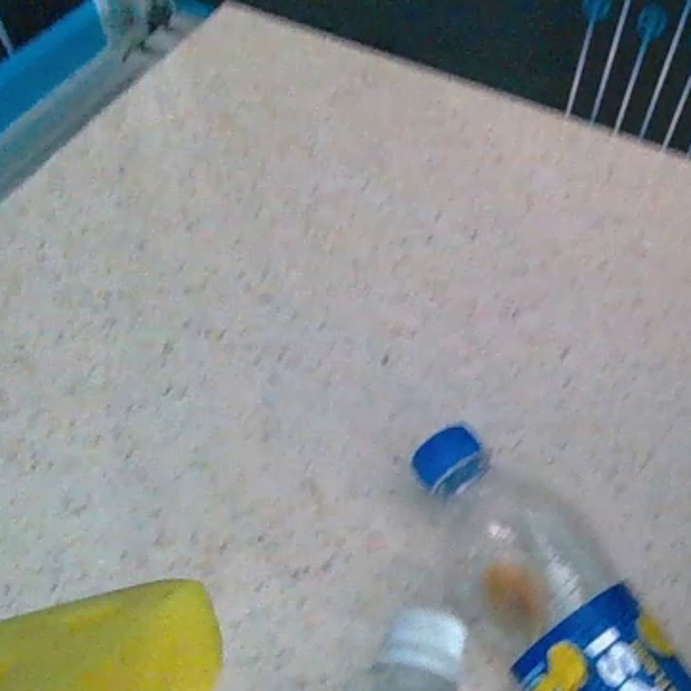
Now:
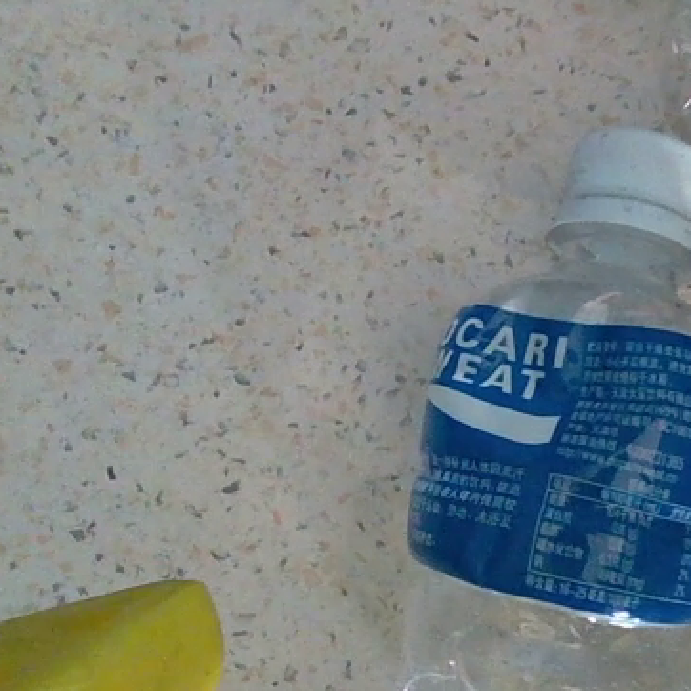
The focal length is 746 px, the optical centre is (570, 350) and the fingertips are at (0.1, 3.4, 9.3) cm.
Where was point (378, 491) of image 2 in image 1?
out of view
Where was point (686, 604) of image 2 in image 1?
out of view
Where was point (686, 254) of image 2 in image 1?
[445, 681]
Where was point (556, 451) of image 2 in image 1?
out of view
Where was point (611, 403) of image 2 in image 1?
out of view
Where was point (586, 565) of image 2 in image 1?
out of view
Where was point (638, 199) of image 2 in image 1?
[421, 650]
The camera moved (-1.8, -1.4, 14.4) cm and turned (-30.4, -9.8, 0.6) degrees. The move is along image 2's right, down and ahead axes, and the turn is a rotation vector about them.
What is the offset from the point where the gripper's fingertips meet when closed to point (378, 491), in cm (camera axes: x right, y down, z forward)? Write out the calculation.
Same point in image 1: out of view, so can't triangulate
Depth ≈ 17.8 cm
Right of the camera = (x - centre x) × depth / focal length = (378 - 570) × 17.8 / 746 = -4.6 cm
Down from the camera = (y - centre y) × depth / focal length = (491 - 350) × 17.8 / 746 = 3.4 cm
From the fingertips = (right, down, depth) - fingertips = (-4.6, 3.4, 17.8) - (0.1, 3.4, 9.3) = (-4.7, 0.0, 8.5) cm
Between the fingers? no
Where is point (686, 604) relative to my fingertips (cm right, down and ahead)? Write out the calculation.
Same point in image 1: out of view, so can't triangulate
Depth ≈ 12.0 cm
Right of the camera = (x - centre x) × depth / focal length = (686 - 570) × 12.0 / 746 = 1.9 cm
Down from the camera = (y - centre y) × depth / focal length = (604 - 350) × 12.0 / 746 = 4.1 cm
From the fingertips = (right, down, depth) - fingertips = (1.9, 4.1, 12.0) - (0.1, 3.4, 9.3) = (1.8, 0.7, 2.7) cm
Between the fingers? no
